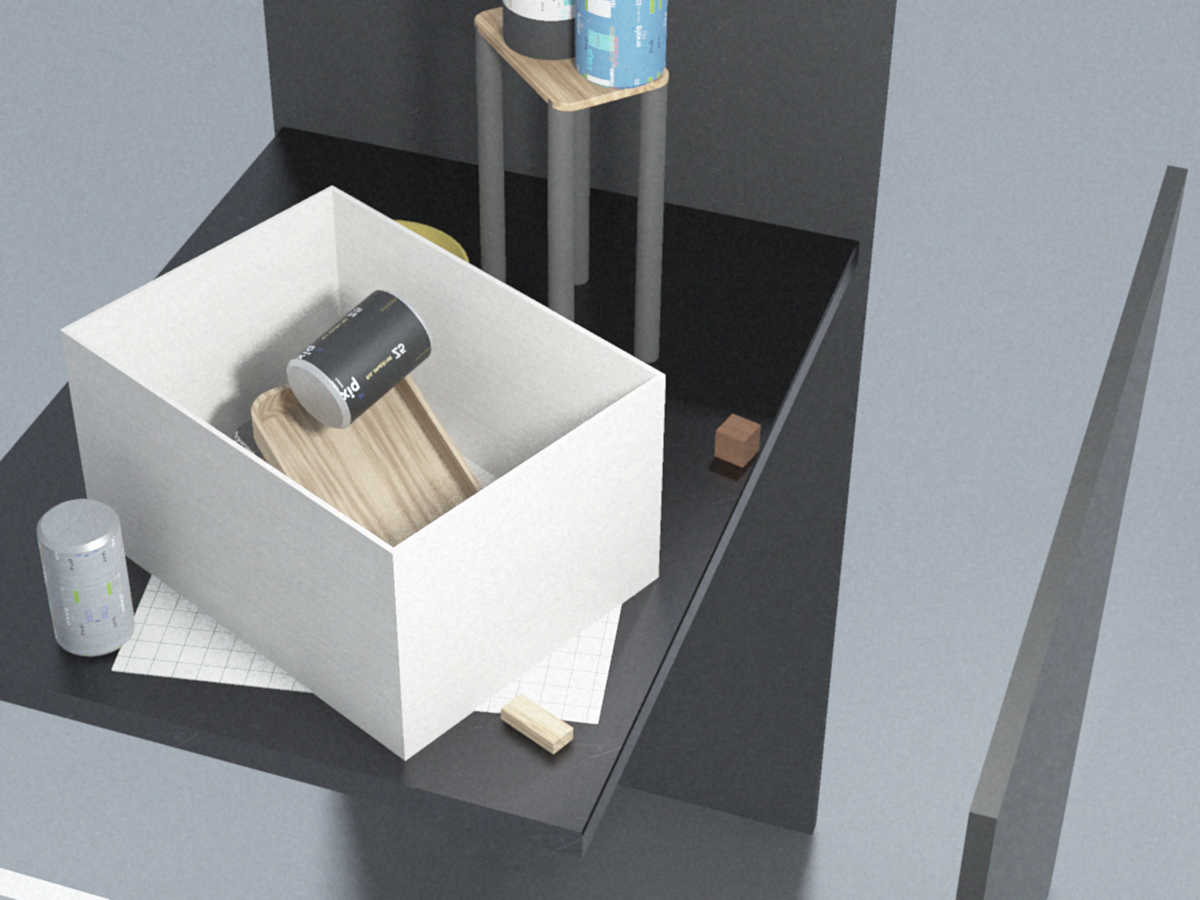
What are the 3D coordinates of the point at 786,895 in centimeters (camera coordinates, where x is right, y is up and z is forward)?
(22.9, -54.8, 300.7)

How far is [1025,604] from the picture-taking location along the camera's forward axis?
11.217 feet

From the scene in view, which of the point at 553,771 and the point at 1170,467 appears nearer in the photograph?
the point at 553,771

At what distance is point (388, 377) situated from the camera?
208.2 cm

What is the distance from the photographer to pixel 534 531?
6.346 ft

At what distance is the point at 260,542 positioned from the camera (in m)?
1.94

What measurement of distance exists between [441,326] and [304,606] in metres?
0.33

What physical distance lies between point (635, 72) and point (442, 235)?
355 millimetres

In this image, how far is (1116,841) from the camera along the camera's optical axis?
10.108 ft

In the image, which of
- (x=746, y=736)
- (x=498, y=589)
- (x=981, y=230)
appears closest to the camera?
(x=498, y=589)

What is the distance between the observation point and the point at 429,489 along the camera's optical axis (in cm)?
212.0

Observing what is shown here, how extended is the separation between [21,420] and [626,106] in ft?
5.04

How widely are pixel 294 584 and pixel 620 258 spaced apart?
0.68 metres

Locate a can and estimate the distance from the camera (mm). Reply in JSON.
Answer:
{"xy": [359, 359], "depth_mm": 2062}

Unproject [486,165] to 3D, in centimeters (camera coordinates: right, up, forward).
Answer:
(-10.7, 26.9, 231.0)

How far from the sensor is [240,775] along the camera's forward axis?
10.344 feet

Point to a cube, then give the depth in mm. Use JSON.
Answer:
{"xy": [737, 440], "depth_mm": 2215}

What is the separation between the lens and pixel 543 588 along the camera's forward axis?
1.98 meters

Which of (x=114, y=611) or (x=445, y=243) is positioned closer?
(x=114, y=611)
